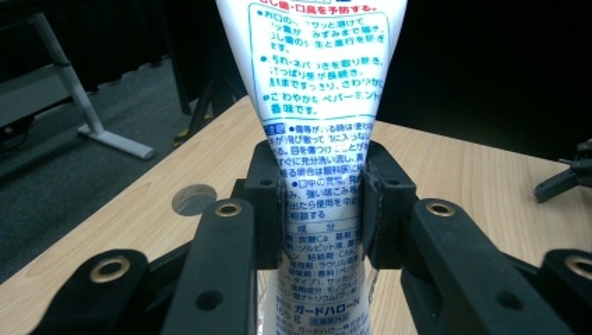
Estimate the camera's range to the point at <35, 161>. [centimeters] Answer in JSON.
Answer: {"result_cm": 142.3}
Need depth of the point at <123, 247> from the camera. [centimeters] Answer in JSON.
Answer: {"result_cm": 29.2}
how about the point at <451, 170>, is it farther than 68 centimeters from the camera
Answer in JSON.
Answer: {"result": false}
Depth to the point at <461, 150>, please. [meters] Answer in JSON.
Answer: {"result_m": 0.404}
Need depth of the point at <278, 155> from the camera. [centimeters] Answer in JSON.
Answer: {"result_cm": 8.9}
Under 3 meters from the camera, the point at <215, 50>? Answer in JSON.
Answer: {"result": true}
